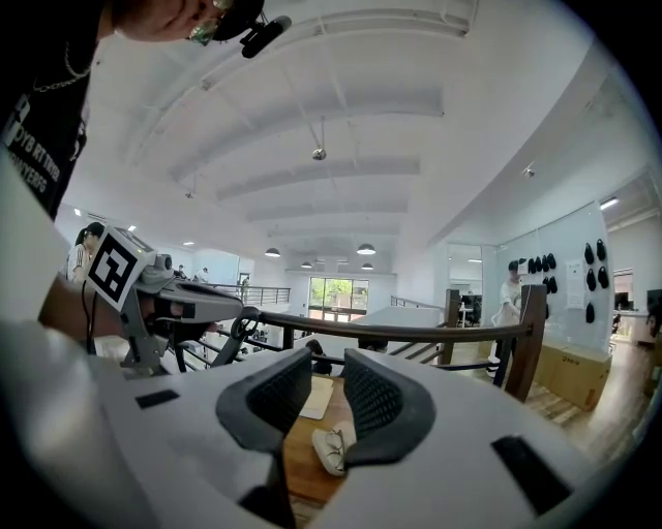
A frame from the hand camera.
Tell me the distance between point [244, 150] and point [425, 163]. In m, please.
Straight-line distance, point [244, 150] to point [425, 163]: 3.41 m.

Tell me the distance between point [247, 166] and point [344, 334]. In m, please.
Straight-line distance, point [247, 166] to point [344, 334]: 3.85 m.

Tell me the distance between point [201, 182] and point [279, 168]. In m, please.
Straight-line distance, point [201, 182] to point [279, 168]: 2.37 m.

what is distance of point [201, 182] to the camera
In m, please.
The camera is separated from point [201, 182] by 3.17 m.

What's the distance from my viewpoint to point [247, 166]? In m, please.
In this image, the depth of point [247, 166] is roughly 2.87 m.

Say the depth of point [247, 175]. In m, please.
The camera sees point [247, 175] at a depth of 3.17 m.

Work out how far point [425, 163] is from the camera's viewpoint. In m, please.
Point [425, 163] has a depth from the camera of 2.27 m.

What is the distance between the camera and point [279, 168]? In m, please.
Looking through the camera, point [279, 168] is about 3.02 m away.

